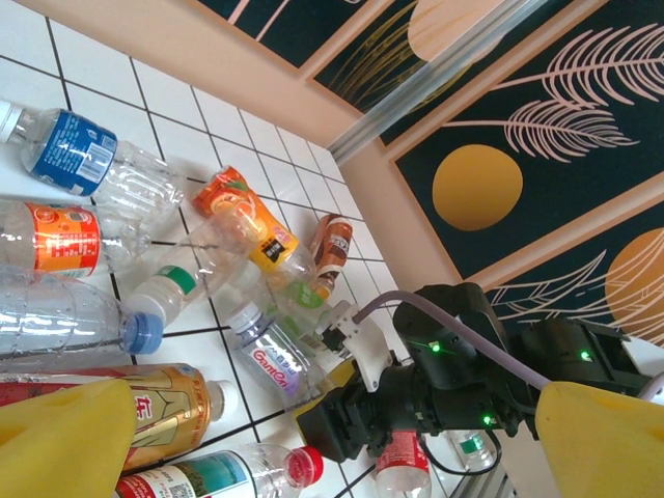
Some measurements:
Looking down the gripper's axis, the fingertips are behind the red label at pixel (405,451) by 248 mm.
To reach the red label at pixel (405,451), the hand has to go right.
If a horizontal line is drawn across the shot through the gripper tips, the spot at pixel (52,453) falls below it.
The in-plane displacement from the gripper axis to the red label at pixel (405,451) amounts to 83 mm to the right and 341 mm down.
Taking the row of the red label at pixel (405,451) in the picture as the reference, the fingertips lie above it.
